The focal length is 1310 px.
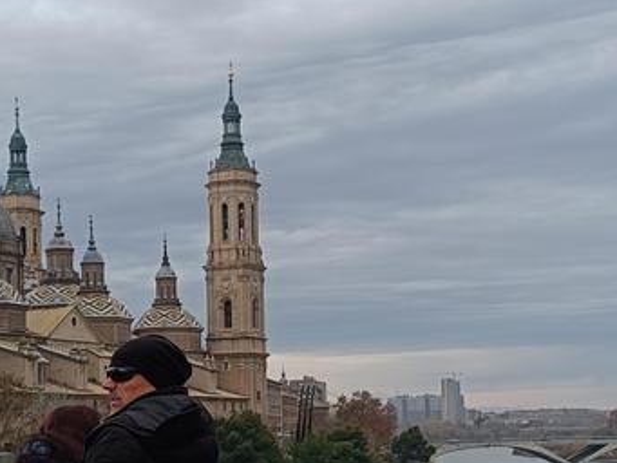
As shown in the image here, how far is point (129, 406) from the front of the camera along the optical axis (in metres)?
3.10

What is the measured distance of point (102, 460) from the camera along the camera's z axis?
9.57 feet

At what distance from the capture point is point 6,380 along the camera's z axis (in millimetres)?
50664

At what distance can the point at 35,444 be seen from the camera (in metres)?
3.37

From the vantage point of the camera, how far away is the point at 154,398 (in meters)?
3.10

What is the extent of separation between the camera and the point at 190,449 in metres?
3.04

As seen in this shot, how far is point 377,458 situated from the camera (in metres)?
66.9

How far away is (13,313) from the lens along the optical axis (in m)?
63.7

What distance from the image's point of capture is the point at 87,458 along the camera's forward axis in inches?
116

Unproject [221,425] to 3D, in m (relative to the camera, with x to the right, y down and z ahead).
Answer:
(-3.67, 8.21, 54.64)

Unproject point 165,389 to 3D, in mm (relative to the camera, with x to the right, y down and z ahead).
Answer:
(-359, 397, 3245)

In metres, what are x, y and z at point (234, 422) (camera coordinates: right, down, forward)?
(-3.16, 8.12, 55.11)
